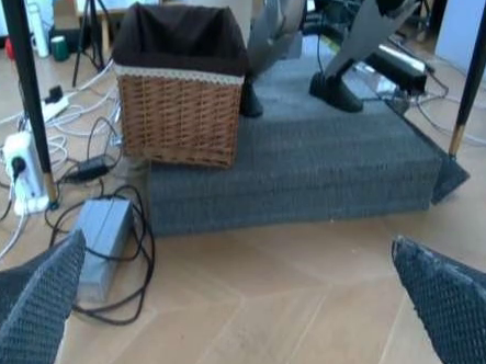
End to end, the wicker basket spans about 29 centimeters.
